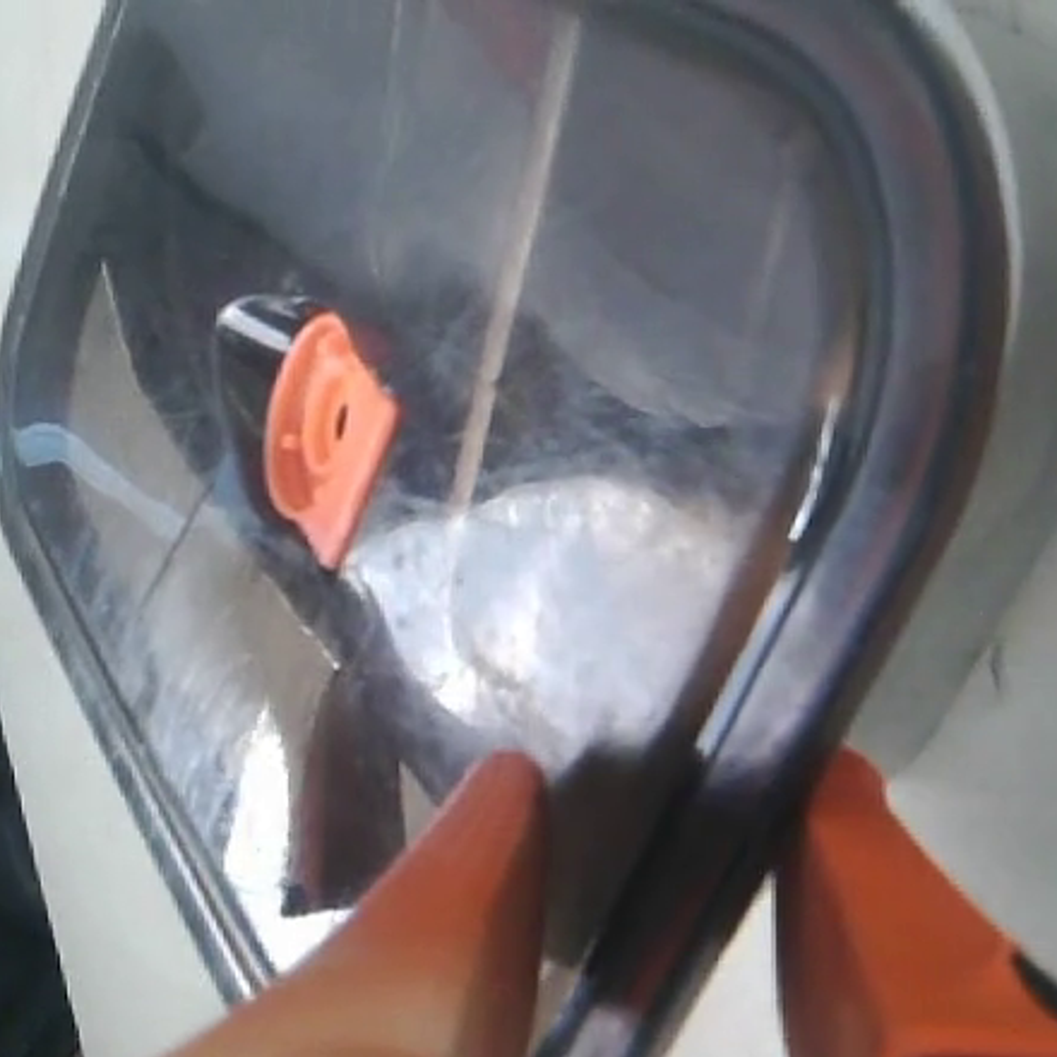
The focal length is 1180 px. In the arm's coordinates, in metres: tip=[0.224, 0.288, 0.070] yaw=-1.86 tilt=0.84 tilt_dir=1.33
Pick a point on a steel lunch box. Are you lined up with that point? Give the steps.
Steel lunch box: at (608, 313)
Spot straight below the gripper: (670, 839)
Gap right in the image ≈ -0.029 m
Gap up in the image ≈ 0.047 m
Image right, in the arm's axes = (cos(yaw), sin(yaw)) = (cos(-1.86), sin(-1.86)) = (-0.285, -0.958)
Image up, in the arm's axes = (-sin(yaw), cos(yaw)) = (0.958, -0.285)
Move = gap right × image right + gap up × image up = -0.029 × (-0.285, -0.958) + 0.047 × (0.958, -0.285) = (0.053, 0.014) m
Goal = tip + move = (0.224, 0.288) + (0.053, 0.014) = (0.277, 0.302) m
Length of the move = √(0.053² + 0.014²) = 0.055 m
Lined up (within 0.02 m)? 0.055 ≥ 0.02, so no
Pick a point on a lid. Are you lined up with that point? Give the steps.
Lid: at (587, 361)
Spot straight below the gripper: (670, 839)
Gap right in the image ≈ -0.031 m
Gap up in the image ≈ 0.041 m
Image right, in the arm's axes = (cos(yaw), sin(yaw)) = (cos(-1.86), sin(-1.86)) = (-0.285, -0.958)
Image up, in the arm's axes = (-sin(yaw), cos(yaw)) = (0.958, -0.285)
Move = gap right × image right + gap up × image up = -0.031 × (-0.285, -0.958) + 0.041 × (0.958, -0.285) = (0.048, 0.018) m
Goal = tip + move = (0.224, 0.288) + (0.048, 0.018) = (0.272, 0.306) m
Length of the move = √(0.048² + 0.018²) = 0.051 m
Lined up (within 0.02 m)? 0.051 ≥ 0.02, so no
